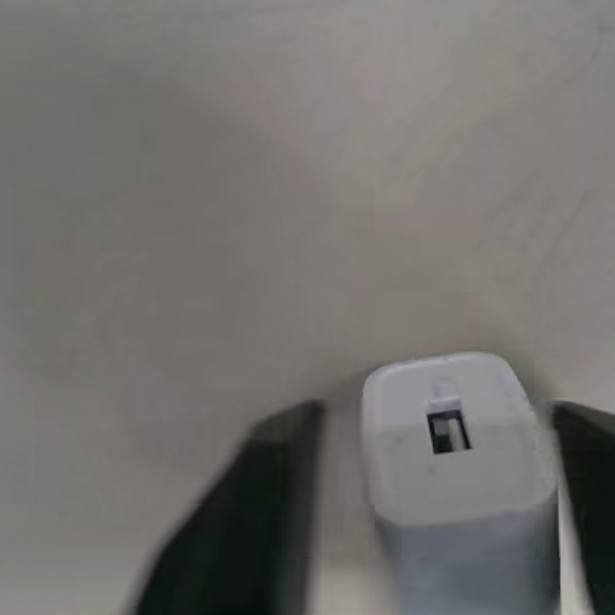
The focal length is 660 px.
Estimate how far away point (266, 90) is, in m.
0.09
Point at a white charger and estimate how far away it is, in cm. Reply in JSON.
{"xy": [458, 446], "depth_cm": 9.0}
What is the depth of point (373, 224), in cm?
9.6
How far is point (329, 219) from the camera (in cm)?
9.5
